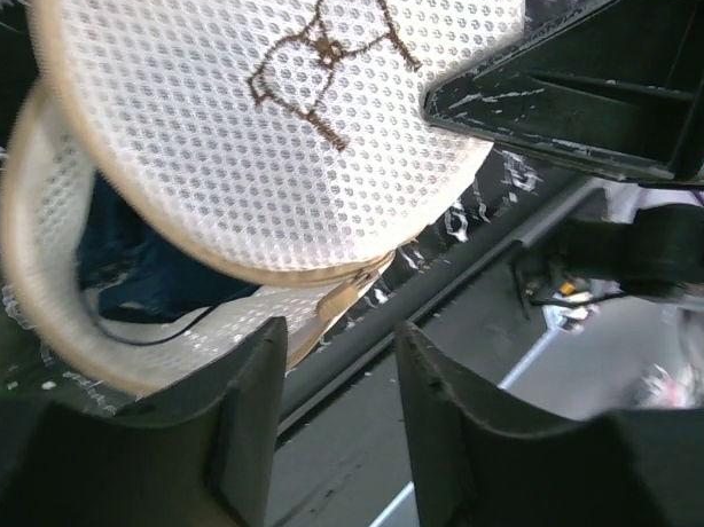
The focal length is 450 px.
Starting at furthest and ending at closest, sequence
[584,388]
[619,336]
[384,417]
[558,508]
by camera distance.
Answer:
[619,336] > [584,388] > [384,417] > [558,508]

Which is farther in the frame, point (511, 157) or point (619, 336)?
point (619, 336)

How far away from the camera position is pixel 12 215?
147 millimetres

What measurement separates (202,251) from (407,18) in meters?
0.104

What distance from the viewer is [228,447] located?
7.3 centimetres

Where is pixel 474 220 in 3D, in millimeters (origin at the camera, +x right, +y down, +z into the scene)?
(112, -39, 411)

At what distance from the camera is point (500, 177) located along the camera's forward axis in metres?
0.427

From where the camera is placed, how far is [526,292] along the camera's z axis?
0.464 m

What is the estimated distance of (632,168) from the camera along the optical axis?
14.6cm

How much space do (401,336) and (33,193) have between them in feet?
0.433

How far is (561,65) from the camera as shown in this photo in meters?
0.147

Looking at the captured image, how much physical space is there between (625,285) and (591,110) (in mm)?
346

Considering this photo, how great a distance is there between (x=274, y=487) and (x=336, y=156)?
252mm

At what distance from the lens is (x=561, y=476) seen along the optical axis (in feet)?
0.135

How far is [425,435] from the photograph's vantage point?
90mm

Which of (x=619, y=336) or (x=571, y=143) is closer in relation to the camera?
(x=571, y=143)

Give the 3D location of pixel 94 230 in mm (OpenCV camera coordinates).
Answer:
(-117, -15, 201)

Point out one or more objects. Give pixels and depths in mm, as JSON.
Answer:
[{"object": "dark navy bra", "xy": [151, 278], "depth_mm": 198}]
